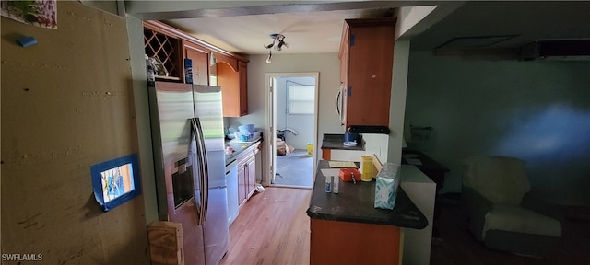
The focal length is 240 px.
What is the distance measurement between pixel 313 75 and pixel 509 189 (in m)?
2.70

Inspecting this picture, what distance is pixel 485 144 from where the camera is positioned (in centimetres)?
330

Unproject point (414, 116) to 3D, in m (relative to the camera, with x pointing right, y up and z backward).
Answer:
(1.66, 0.22, -3.32)

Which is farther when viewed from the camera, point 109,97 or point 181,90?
point 181,90

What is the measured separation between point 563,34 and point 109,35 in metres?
3.56

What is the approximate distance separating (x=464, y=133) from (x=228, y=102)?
11.1 feet

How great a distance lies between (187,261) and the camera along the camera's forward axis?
5.64 feet

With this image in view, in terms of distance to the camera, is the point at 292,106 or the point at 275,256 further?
the point at 292,106

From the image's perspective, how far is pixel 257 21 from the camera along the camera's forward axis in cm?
201

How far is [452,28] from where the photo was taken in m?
2.03

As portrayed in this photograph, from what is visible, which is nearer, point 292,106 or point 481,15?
point 481,15

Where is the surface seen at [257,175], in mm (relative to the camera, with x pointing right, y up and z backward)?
(-631, -725, -4020)

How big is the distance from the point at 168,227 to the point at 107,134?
570 mm

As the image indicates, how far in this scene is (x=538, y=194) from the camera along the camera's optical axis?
3.33 metres

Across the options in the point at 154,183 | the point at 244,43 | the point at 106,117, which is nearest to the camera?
the point at 106,117

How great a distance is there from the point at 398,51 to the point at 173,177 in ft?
5.73

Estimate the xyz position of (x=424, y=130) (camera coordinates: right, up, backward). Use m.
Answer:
(1.78, 0.03, -3.26)

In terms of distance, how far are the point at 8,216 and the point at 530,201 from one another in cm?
375

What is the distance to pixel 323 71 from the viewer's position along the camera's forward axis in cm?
362

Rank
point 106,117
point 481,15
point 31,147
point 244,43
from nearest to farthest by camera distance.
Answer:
1. point 31,147
2. point 106,117
3. point 481,15
4. point 244,43

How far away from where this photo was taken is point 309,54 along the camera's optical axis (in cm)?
362

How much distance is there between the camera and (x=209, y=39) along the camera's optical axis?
2.71 meters

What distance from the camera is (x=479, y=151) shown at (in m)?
3.32
